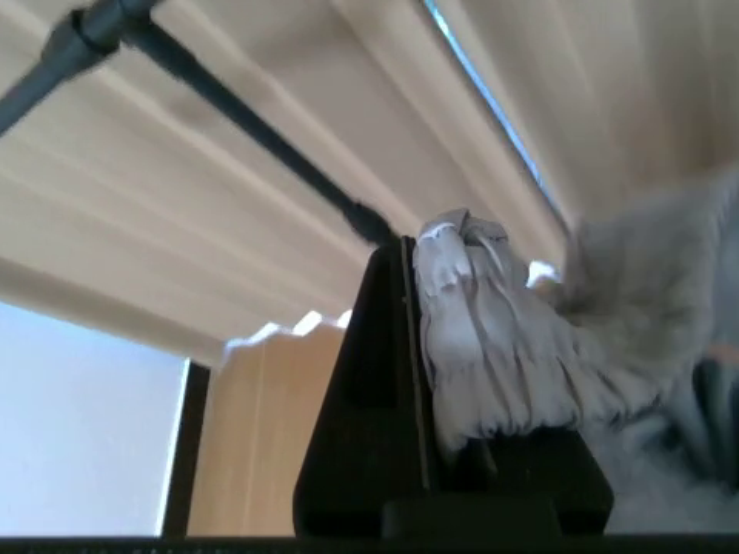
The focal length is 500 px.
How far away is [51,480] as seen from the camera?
138.2cm

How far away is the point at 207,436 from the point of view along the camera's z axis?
170.5cm

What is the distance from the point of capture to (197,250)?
1126 mm

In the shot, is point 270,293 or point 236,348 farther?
point 236,348

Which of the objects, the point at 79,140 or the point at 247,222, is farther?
the point at 247,222

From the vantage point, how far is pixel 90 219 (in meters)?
0.980

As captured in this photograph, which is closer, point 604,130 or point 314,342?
point 604,130

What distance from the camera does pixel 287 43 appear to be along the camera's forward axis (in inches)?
25.53

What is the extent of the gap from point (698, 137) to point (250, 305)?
3.624 feet

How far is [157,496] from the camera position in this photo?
1.531 m

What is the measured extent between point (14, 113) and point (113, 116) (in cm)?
43.5

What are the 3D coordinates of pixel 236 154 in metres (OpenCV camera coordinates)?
(-0.223, -0.205, 0.849)

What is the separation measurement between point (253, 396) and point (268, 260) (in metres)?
0.648

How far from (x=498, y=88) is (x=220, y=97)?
43.9 centimetres

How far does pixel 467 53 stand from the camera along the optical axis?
64.3cm

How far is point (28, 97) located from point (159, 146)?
495 mm

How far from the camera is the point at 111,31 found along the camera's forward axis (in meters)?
0.320

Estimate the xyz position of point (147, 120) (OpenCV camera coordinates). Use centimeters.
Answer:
(-34.3, -24.2, 78.5)

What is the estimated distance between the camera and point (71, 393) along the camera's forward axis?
1.439m

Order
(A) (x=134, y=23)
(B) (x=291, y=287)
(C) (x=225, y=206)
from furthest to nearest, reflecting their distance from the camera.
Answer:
(B) (x=291, y=287) > (C) (x=225, y=206) > (A) (x=134, y=23)

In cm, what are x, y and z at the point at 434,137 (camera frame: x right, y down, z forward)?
(11.1, -23.8, 85.8)

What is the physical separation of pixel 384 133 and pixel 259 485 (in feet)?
3.800

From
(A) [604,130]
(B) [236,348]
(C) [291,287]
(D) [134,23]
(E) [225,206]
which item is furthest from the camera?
(B) [236,348]
